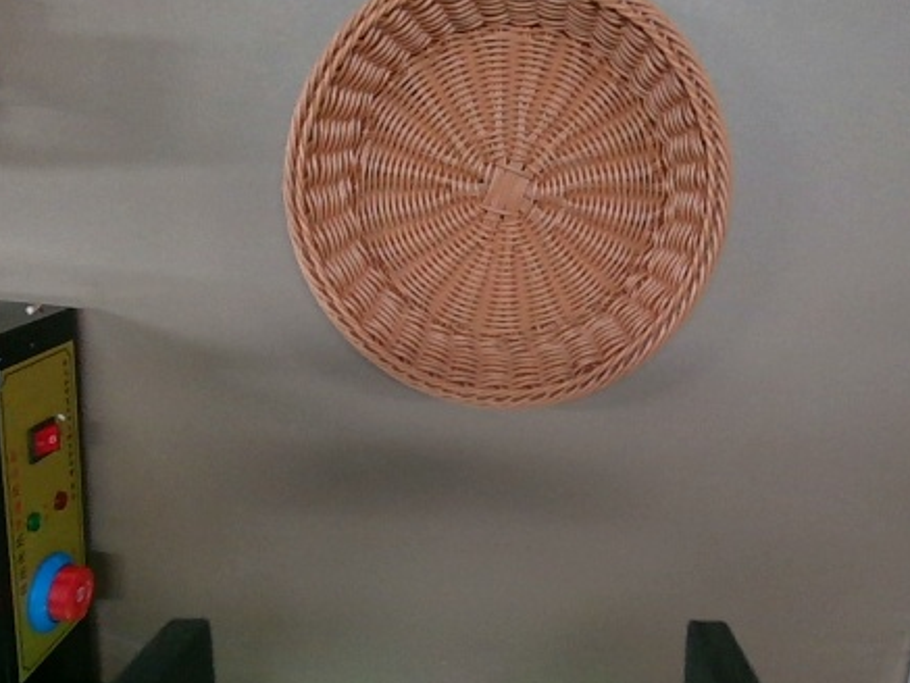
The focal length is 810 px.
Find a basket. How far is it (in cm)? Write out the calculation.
Location: (507, 171)
Opposite edges: (289, 142), (724, 214)
Apparent span = sqrt((724 - 289)^2 + (214 - 142)^2) = 441 px
Physical span ≈ 28.9 cm
Depth = focal length * physical span / apparent span = 810 * 28.9 / 441 = 53.1 cm
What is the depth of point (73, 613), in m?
0.607
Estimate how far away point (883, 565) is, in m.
0.665
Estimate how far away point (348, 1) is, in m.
0.550
